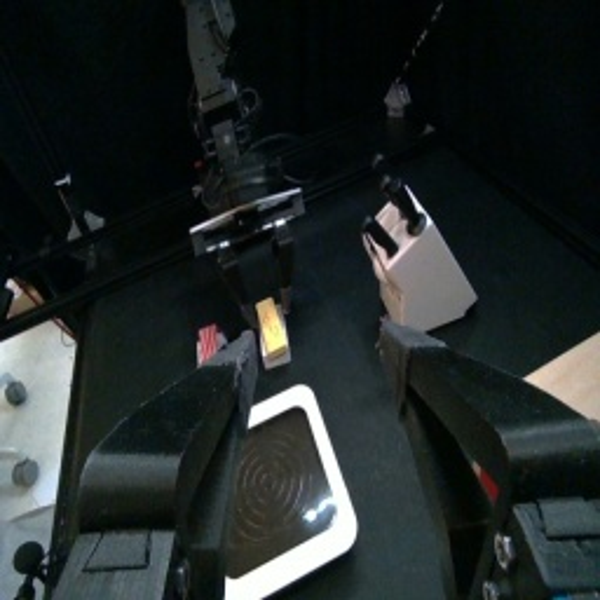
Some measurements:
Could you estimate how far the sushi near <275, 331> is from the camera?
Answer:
50.8 cm.
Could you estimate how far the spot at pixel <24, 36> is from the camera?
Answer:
71.9 cm.
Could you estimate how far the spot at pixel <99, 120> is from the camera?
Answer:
81.4 cm.
